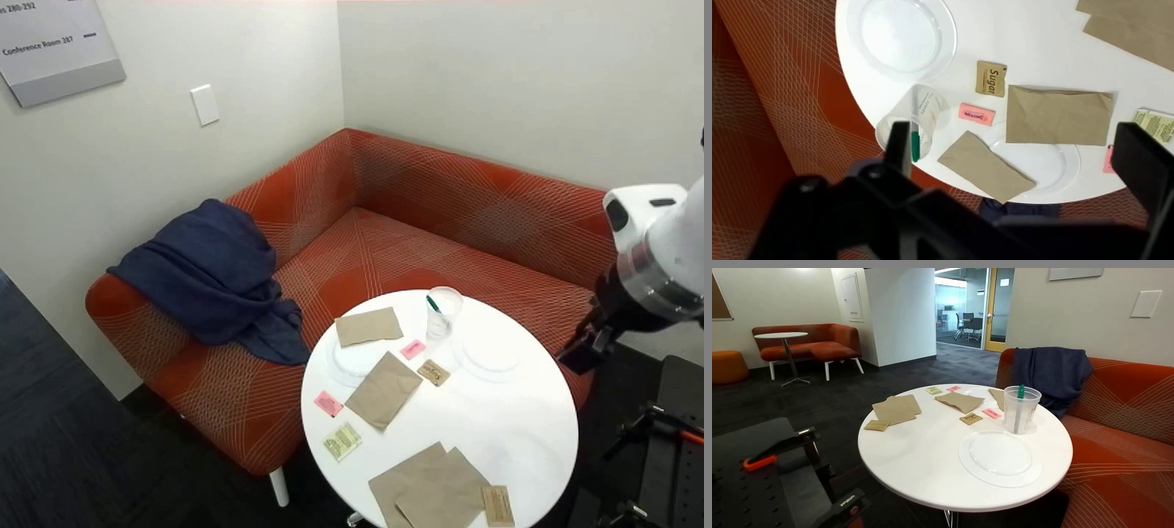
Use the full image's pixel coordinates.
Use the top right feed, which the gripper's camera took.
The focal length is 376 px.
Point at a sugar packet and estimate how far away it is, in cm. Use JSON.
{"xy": [991, 78], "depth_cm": 61.9}
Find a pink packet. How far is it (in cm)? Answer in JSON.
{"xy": [976, 113], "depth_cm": 66.8}
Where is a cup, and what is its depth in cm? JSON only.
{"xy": [928, 108], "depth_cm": 65.5}
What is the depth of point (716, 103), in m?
1.13
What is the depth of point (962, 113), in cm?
67.6
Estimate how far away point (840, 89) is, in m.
1.13
